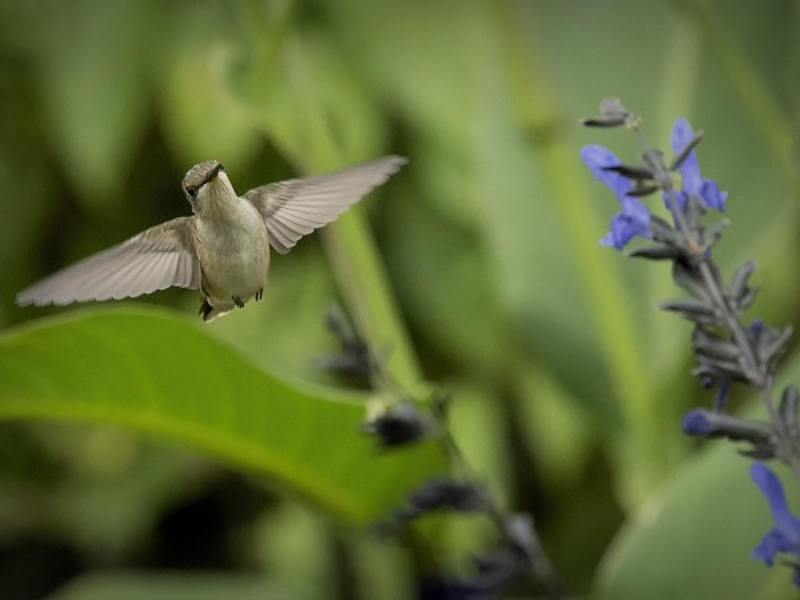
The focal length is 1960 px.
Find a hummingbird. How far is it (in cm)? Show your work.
Pixel: (214, 239)
Endpoints: (22, 306), (406, 162)
Size in the image = sqrt((406 - 22)^2 + (306 - 162)^2) = 410 px
Real size: about 9.3 cm
Depth = focal length * real size / size in the image = 1960 * 9.3 / 410 = 44.5 cm
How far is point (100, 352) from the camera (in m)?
0.60
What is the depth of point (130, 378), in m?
0.62
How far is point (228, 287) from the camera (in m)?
0.43
